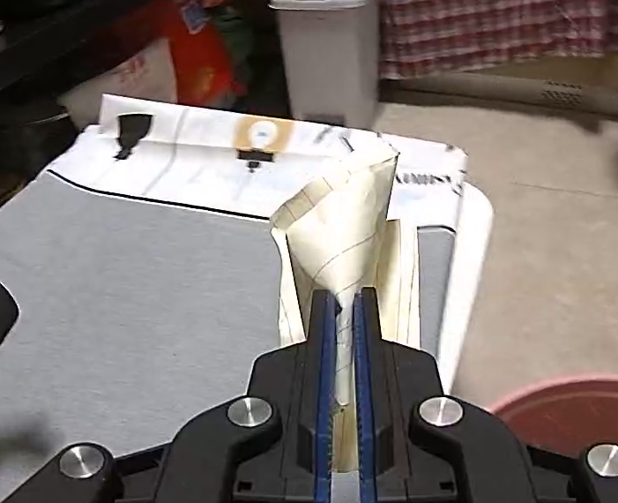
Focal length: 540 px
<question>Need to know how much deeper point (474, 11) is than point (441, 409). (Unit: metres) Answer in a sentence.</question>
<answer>Depth-wise, point (474, 11) exceeds point (441, 409) by 0.986 m.</answer>
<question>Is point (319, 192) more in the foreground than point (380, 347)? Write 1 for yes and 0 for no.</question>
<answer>0</answer>
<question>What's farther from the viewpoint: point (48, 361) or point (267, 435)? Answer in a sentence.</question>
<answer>In terms of distance to the camera, between point (48, 361) and point (267, 435) the larger belongs to point (48, 361).</answer>
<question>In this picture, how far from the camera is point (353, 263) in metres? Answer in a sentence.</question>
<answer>In camera coordinates, point (353, 263) has a depth of 0.134 m.</answer>
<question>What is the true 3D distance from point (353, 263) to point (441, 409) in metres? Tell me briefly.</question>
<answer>Straight-line distance, point (353, 263) to point (441, 409): 0.058 m.</answer>
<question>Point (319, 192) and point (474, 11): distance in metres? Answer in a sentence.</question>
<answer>The real-world distance between point (319, 192) and point (474, 11) is approximately 1.107 m.</answer>
